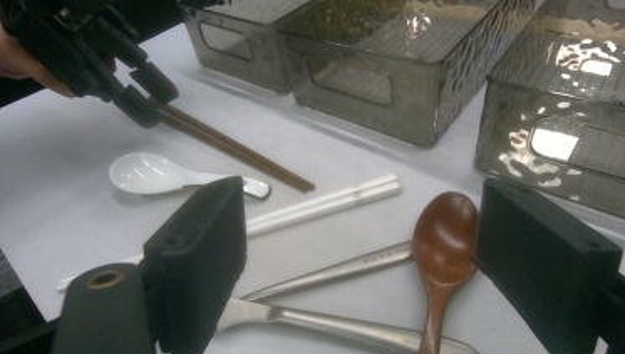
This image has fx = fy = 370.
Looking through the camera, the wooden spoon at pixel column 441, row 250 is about 21 cm away.
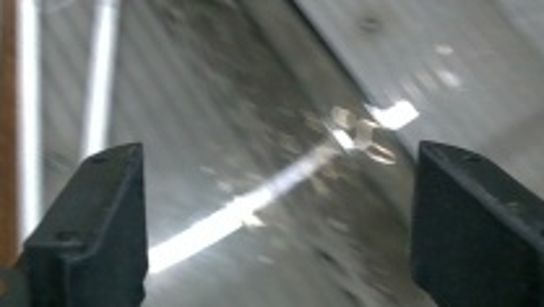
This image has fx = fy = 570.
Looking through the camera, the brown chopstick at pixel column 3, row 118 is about 23 cm away.
